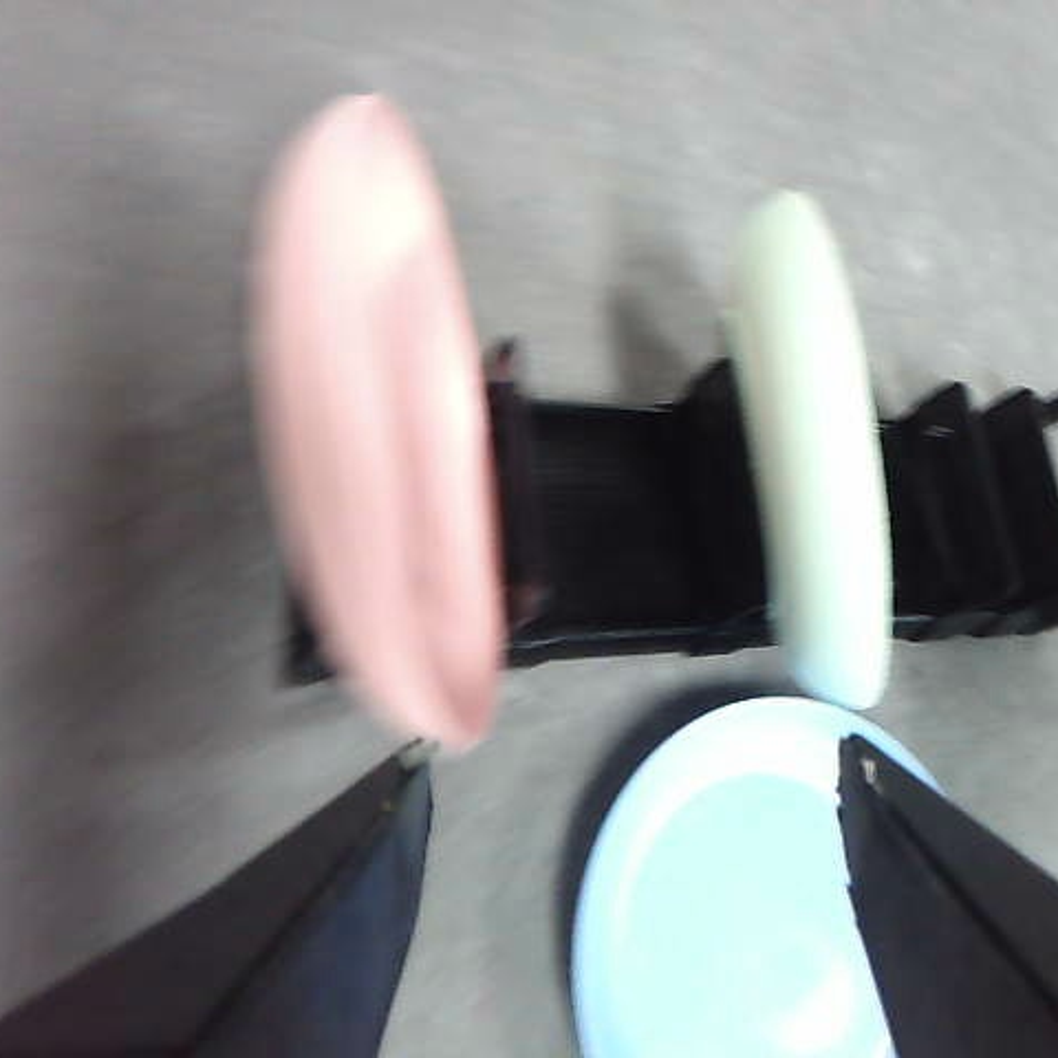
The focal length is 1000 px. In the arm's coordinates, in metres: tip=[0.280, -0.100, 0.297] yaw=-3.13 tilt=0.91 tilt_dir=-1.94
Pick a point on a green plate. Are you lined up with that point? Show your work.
Green plate: at (816, 430)
Where the gripper would land, going straight down: (299, 939)
Error right in the image: about 0.110 m
Error up in the image: about 0.137 m
Image right, in the arm's axes = (cos(yaw), sin(yaw)) = (cos(-3.13), sin(-3.13)) = (-1.000, -0.012)
Image up, in the arm's axes = (-sin(yaw), cos(yaw)) = (0.012, -1.000)
Move = error right * image right + error up * image up = 0.110 * (-1.000, -0.012) + 0.137 * (0.012, -1.000) = (-0.108, -0.138) m
Goal = tip + move = (0.280, -0.100) + (-0.108, -0.138) = (0.172, -0.238) m
Distance to move = sqrt((-0.108)^2 + (-0.138)^2) = 0.175 m
Lined up (within 0.02 m)? 0.175 >= 0.02, so no
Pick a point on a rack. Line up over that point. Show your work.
Rack: at (600, 519)
Where the gripper would land, going straight down: (299, 939)
Error right in the image: about 0.100 m
Error up in the image: about 0.174 m
Image right, in the arm's axes = (cos(yaw), sin(yaw)) = (cos(-3.13), sin(-3.13)) = (-1.000, -0.012)
Image up, in the arm's axes = (-sin(yaw), cos(yaw)) = (0.012, -1.000)
Move = error right * image right + error up * image up = 0.100 * (-1.000, -0.012) + 0.174 * (0.012, -1.000) = (-0.098, -0.175) m
Goal = tip + move = (0.280, -0.100) + (-0.098, -0.175) = (0.182, -0.275) m
Distance to move = sqrt((-0.098)^2 + (-0.175)^2) = 0.201 m
Lined up already (within 0.02 m)? 0.201 >= 0.02, so no
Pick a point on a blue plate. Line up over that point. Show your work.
Blue plate: at (730, 884)
Where the gripper would land, going straight down: (299, 939)
Error right in the image: about 0.169 m
Error up in the image: about 0.025 m
Image right, in the arm's axes = (cos(yaw), sin(yaw)) = (cos(-3.13), sin(-3.13)) = (-1.000, -0.012)
Image up, in the arm's axes = (-sin(yaw), cos(yaw)) = (0.012, -1.000)
Move = error right * image right + error up * image up = 0.169 * (-1.000, -0.012) + 0.025 * (0.012, -1.000) = (-0.169, -0.027) m
Goal = tip + move = (0.280, -0.100) + (-0.169, -0.027) = (0.111, -0.127) m
Distance to move = sqrt((-0.169)^2 + (-0.027)^2) = 0.171 m
Lined up already (within 0.02 m)? 0.171 >= 0.02, so no
